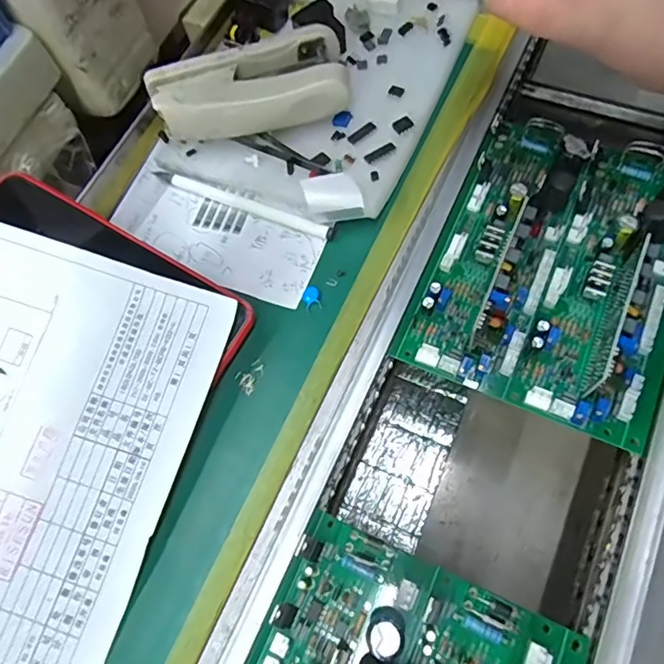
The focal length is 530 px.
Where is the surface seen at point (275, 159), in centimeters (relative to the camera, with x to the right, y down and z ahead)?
(-3.4, -10.5, 32.6)

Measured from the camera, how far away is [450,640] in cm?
24.0

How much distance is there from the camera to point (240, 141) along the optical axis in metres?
0.334

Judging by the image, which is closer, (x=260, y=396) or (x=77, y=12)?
(x=260, y=396)

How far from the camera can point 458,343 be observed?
292 mm

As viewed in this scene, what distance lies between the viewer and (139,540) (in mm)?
256

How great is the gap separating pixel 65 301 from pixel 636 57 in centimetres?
30.0

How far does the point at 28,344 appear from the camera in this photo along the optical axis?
276 millimetres

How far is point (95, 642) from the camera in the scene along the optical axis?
0.245 m

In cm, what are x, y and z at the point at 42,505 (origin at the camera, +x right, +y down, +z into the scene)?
(-14.3, 8.6, 26.3)

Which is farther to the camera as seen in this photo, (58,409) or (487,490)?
(487,490)

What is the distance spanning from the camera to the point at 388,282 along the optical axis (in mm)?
293

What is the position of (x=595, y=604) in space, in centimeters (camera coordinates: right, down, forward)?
(12.1, 12.5, 24.4)

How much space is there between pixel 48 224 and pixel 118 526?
6.37 inches

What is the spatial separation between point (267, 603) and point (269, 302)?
0.507 feet

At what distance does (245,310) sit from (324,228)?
0.068 meters

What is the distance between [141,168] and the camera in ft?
1.142

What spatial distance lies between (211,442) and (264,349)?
0.057 m

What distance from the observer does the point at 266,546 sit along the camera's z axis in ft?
0.830

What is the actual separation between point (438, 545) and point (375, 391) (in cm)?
13.4

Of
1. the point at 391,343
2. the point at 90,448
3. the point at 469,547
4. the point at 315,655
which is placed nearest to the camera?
the point at 315,655

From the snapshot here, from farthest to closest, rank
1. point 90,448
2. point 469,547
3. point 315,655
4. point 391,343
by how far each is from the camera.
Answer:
point 469,547, point 391,343, point 90,448, point 315,655

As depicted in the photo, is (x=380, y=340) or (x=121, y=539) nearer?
(x=121, y=539)
